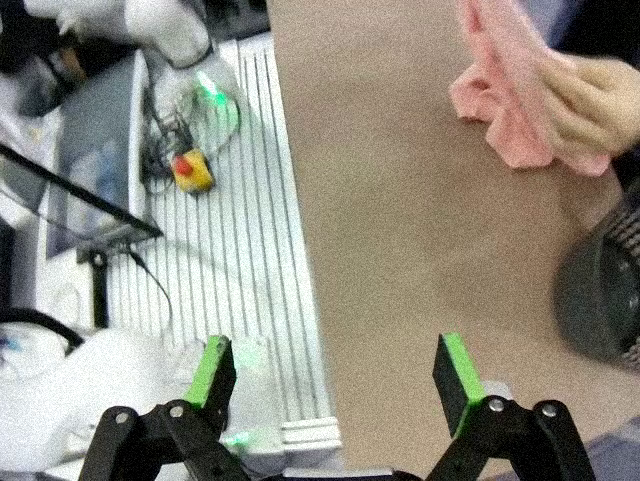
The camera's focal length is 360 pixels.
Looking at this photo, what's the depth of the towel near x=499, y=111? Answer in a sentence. It's about 56 centimetres away.
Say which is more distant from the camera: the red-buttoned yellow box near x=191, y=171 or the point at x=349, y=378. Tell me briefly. The red-buttoned yellow box near x=191, y=171, I'd say.
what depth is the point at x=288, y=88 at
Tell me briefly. Around 68 centimetres.
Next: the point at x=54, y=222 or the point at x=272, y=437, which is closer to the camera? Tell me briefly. Going with the point at x=272, y=437.
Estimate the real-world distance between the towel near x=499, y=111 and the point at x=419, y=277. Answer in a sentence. I get 33 centimetres.
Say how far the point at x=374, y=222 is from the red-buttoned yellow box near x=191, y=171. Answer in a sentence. It comes to 44 centimetres.
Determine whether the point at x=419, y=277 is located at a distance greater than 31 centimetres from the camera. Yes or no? Yes.
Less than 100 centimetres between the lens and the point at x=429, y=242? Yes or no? Yes.
